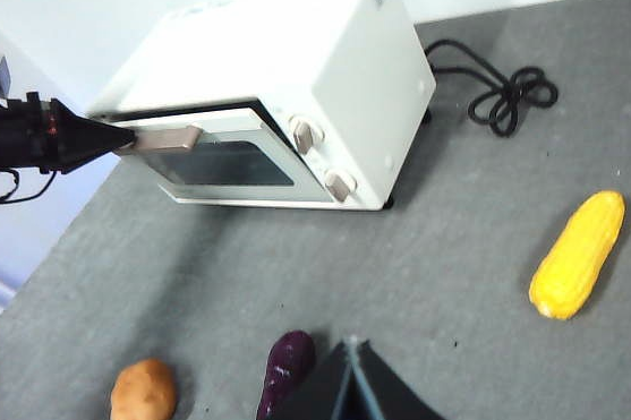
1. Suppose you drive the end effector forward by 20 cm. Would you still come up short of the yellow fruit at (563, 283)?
Yes
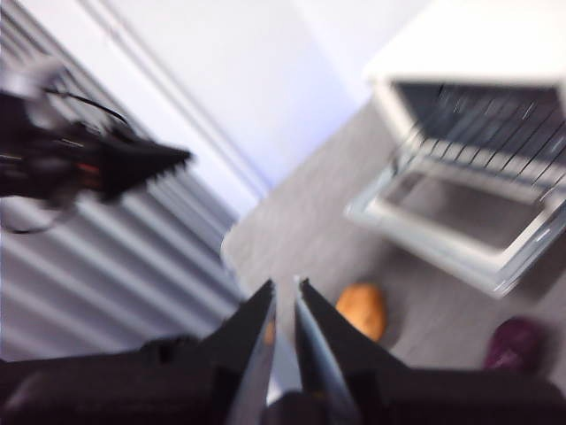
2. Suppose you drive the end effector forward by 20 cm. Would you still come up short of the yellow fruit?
Yes
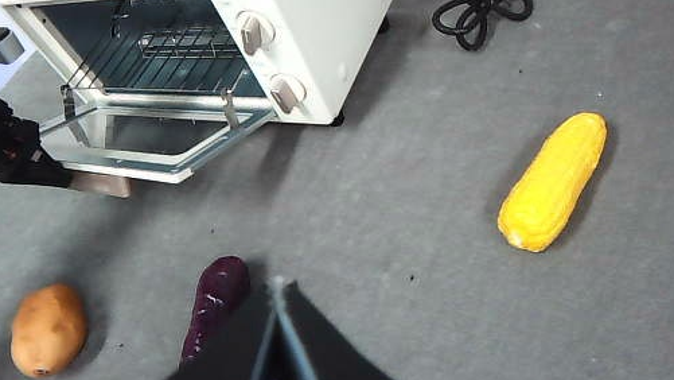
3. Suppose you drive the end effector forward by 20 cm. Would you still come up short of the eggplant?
Yes
